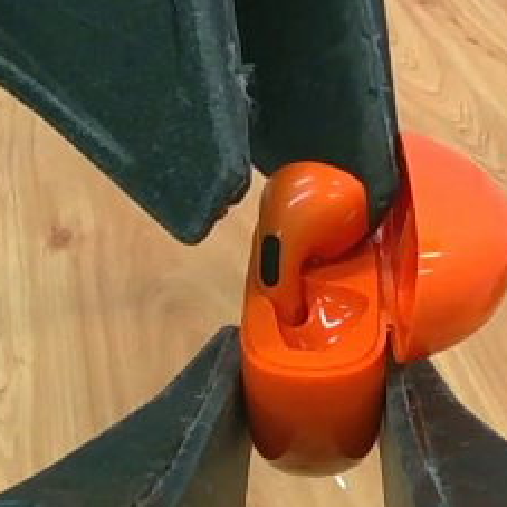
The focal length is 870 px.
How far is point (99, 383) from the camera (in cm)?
38.9
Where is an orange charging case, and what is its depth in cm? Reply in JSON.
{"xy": [333, 293], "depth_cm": 12.5}
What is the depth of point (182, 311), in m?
0.428
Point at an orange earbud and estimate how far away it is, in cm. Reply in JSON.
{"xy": [313, 204], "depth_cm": 12.0}
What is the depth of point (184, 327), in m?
0.420
